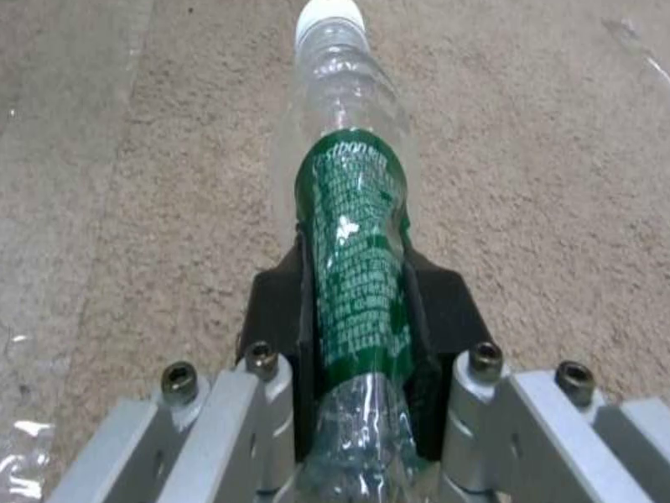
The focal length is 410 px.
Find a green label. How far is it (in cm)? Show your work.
Position in the image: (351, 180)
Endpoints: (314, 262), (402, 254)
Span in the image = sqrt((402 - 314)^2 + (262 - 254)^2) = 88 px
Physical span ≈ 2.4 cm
Depth = focal length * physical span / span in the image = 410 * 2.4 / 88 = 11.2 cm
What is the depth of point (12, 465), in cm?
13.3
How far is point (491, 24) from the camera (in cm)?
33.0
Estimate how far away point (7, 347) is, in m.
0.15
